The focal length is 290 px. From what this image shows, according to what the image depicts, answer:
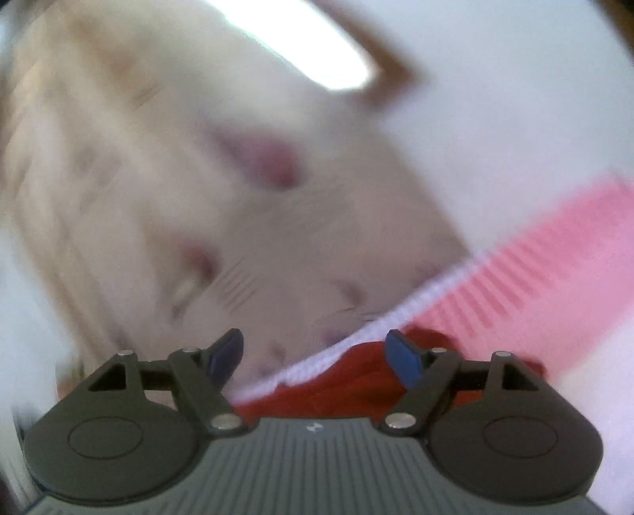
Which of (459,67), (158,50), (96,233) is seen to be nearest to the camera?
(459,67)

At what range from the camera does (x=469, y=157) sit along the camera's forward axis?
1.400 feet

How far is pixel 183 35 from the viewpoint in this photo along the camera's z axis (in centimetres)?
42.8

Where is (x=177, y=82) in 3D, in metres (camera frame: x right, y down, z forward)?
(-0.288, -0.381, 0.474)

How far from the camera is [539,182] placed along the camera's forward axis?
0.39 metres

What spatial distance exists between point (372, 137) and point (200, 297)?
22.01 inches

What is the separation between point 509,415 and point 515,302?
0.33m

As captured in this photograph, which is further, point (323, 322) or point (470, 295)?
point (323, 322)

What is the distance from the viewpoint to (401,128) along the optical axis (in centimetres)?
44.3

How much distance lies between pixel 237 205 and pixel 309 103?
0.24m

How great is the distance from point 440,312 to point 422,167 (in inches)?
9.59

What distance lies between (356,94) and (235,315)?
20.65 inches

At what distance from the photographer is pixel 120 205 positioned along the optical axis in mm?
683

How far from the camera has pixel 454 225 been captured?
47.4 centimetres

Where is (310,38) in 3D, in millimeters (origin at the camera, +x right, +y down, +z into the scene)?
(-11, -404, 408)

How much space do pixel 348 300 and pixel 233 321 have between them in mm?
281

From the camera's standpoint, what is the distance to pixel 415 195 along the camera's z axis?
472 millimetres

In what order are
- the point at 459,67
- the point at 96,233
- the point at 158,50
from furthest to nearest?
the point at 96,233 > the point at 158,50 > the point at 459,67

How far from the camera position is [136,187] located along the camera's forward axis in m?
0.59

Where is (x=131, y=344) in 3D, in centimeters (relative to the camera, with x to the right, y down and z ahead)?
(-61.7, 25.9, 82.1)

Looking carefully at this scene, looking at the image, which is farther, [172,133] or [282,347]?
[282,347]

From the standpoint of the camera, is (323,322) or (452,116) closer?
(452,116)

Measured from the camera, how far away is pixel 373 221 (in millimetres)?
502
